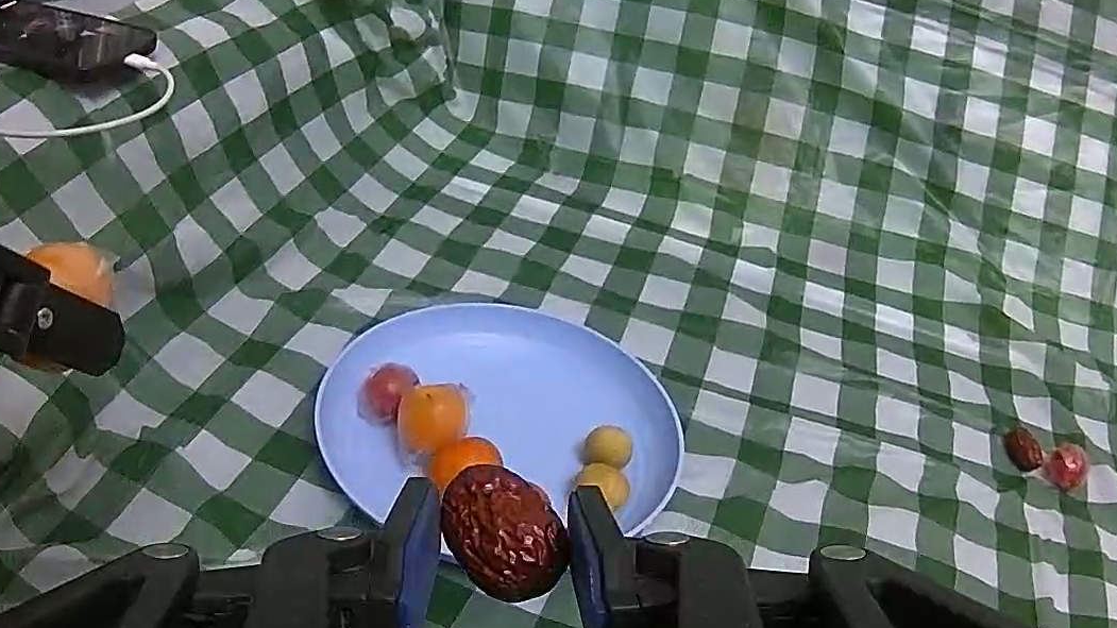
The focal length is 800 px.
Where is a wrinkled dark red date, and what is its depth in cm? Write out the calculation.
Location: (503, 531)
Edge pixels: (458, 560), (547, 503)
Apparent size = √((547 - 458)² + (560 - 503)²) = 106 px
Real size ≈ 1.8 cm
Distance from the camera = focal length × real size / apparent size = 800 × 1.8 / 106 = 13.6 cm
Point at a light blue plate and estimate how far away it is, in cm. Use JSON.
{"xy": [544, 377], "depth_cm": 48.5}
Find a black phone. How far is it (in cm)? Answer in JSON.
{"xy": [72, 47], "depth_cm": 42.3}
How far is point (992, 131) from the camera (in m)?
0.61
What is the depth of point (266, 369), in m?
0.46
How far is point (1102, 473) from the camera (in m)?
0.46
